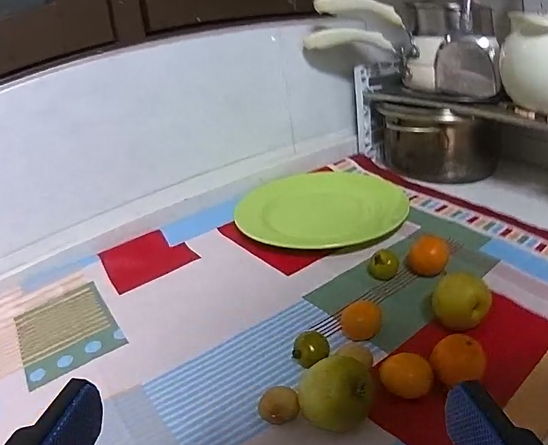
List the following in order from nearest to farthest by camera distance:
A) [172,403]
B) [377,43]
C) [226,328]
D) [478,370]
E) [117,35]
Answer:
[478,370] < [172,403] < [226,328] < [117,35] < [377,43]

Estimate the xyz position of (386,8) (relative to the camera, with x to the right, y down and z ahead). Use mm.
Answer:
(163, -317, 547)

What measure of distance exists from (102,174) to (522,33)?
21.73 inches

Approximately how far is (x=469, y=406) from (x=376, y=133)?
65.2 cm

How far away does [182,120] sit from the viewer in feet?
1.750

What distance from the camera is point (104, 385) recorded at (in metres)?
0.315

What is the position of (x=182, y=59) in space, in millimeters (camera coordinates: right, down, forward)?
(-116, -212, 505)

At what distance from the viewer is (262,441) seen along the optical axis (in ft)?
0.833

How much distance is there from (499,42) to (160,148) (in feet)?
1.886

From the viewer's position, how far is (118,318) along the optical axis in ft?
1.317

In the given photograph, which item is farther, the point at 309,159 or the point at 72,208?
the point at 309,159

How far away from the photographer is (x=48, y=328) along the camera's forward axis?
394 mm

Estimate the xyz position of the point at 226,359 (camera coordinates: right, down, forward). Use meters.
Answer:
(-0.039, 0.112, 0.332)

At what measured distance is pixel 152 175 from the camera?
53.1 cm

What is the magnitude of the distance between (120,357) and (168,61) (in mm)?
358

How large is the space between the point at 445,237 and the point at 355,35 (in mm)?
323

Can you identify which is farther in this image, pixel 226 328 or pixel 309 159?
pixel 309 159

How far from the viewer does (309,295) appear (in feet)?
1.307

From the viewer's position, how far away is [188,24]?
0.559m

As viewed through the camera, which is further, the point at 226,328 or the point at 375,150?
the point at 375,150

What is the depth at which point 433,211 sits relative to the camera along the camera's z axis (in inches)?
20.61

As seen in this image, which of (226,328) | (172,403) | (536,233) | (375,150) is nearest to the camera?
(172,403)

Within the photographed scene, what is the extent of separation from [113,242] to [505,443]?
499 mm
